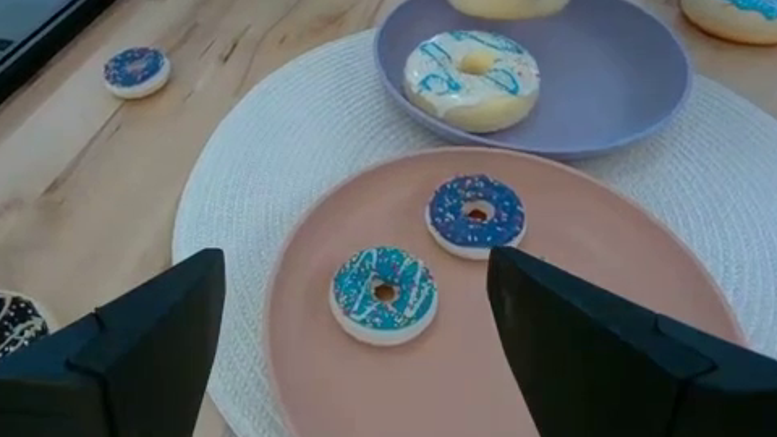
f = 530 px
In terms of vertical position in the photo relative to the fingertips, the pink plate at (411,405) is further down.
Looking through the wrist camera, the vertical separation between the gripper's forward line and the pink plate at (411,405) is 4.1 inches down.
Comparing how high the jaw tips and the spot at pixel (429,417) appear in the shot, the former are higher.
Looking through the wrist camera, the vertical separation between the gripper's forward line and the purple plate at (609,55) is 0.6 inches up.
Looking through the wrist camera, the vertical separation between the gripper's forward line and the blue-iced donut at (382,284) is 2.8 inches down.
